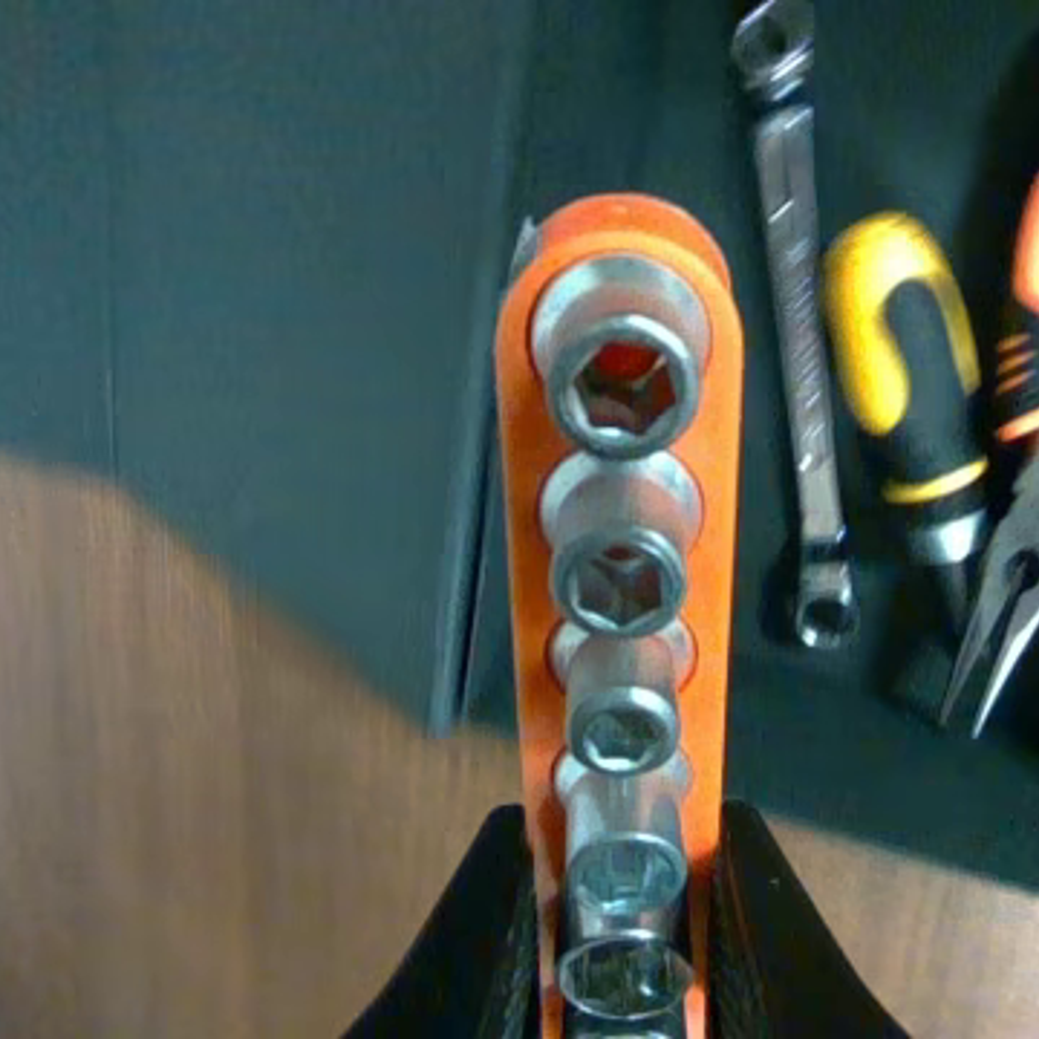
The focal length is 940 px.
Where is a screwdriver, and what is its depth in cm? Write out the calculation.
Pixel: (907, 365)
Endpoints: (871, 219), (969, 611)
Size in pixels = sqrt((969 - 871)^2 + (611 - 219)^2) = 404 px
Real size: about 10.1 cm
Depth = focal length * real size / size in pixels = 940 * 10.1 / 404 = 23.5 cm
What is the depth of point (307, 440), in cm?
22.6
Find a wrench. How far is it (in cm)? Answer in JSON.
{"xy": [774, 73], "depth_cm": 23.0}
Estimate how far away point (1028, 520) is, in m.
0.23
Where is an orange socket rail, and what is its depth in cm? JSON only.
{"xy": [607, 226], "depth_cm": 6.7}
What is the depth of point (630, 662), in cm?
7.4
